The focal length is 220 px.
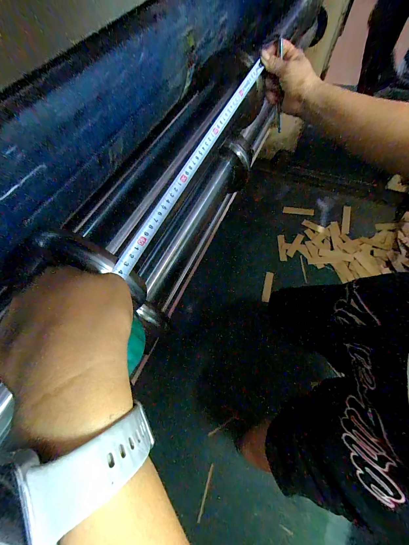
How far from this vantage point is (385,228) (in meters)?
1.269

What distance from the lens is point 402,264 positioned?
119.0 centimetres

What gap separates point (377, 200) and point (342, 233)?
0.259 meters

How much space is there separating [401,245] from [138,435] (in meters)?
1.612

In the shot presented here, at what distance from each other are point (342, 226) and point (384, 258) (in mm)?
276

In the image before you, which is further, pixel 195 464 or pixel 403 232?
pixel 403 232

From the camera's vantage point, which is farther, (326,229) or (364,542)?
(326,229)

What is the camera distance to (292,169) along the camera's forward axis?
716 millimetres

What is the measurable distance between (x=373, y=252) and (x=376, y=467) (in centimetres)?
122.2

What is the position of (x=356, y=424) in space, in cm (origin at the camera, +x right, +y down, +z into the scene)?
(25.2, 25.2, 36.5)

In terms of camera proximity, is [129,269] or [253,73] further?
[253,73]

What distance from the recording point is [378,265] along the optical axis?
1.214 metres

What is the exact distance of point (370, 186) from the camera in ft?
4.043

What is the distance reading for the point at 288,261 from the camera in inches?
51.64

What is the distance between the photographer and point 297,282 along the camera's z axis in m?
1.293

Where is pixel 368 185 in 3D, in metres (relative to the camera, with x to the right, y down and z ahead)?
(0.915, -0.483, 1.230)

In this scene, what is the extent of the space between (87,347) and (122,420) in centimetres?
3.6

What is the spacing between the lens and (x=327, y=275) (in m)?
1.255

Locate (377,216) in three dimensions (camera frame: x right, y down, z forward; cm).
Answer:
(100.8, -32.8, 128.8)

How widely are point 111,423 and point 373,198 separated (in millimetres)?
1638

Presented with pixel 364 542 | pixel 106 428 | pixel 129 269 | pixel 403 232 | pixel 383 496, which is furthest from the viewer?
pixel 403 232

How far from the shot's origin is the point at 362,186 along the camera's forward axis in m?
1.239

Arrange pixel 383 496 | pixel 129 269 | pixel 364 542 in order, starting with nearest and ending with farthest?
pixel 129 269
pixel 383 496
pixel 364 542
